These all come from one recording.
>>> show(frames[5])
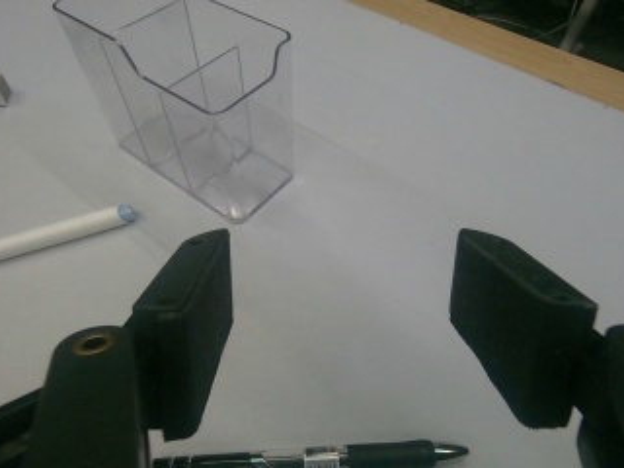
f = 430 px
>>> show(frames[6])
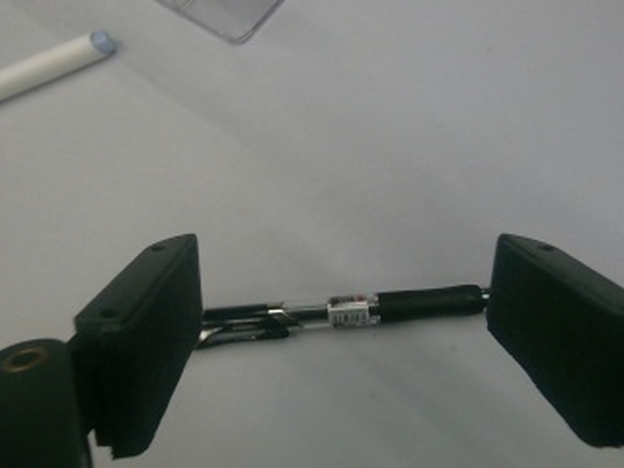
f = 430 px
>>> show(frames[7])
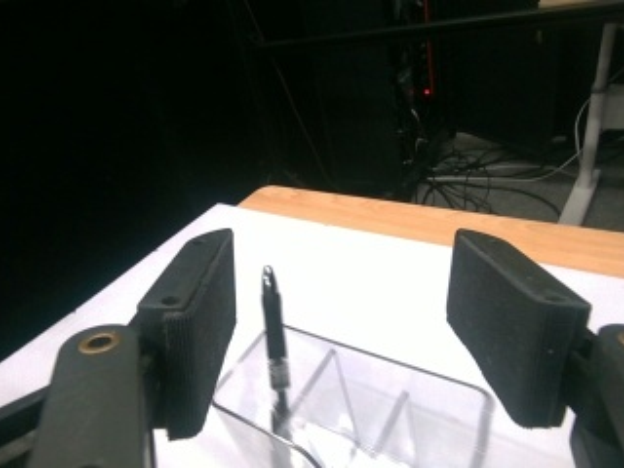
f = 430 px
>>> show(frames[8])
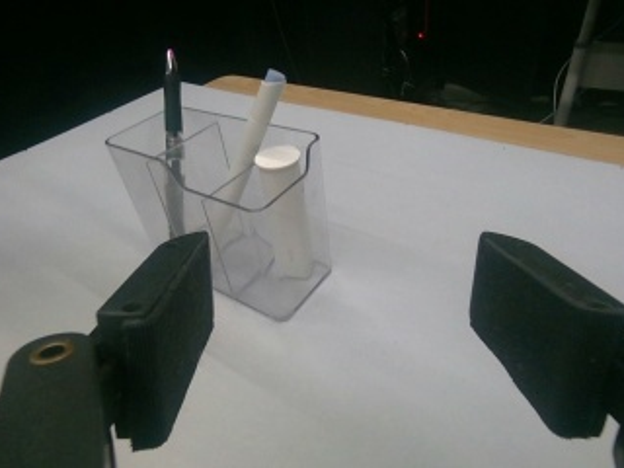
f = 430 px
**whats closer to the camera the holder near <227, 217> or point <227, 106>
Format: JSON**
{"estimate": "holder near <227, 217>"}

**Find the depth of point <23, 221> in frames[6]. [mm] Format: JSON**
{"estimate_mm": 191}

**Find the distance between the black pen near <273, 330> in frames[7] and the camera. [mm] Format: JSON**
{"estimate_mm": 245}

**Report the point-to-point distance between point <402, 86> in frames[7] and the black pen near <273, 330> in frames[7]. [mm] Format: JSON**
{"estimate_mm": 1781}

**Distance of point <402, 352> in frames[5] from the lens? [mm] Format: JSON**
{"estimate_mm": 221}

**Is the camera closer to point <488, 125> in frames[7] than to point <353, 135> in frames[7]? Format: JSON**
{"estimate": false}

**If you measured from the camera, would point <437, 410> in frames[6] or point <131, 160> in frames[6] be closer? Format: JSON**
{"estimate": "point <437, 410> in frames[6]"}

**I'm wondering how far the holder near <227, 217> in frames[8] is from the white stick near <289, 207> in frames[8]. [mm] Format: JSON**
{"estimate_mm": 34}

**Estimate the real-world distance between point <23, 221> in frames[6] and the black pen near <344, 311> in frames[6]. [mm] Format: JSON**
{"estimate_mm": 153}

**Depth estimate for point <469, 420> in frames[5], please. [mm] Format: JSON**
{"estimate_mm": 201}

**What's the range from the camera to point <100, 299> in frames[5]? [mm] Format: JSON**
{"estimate_mm": 233}

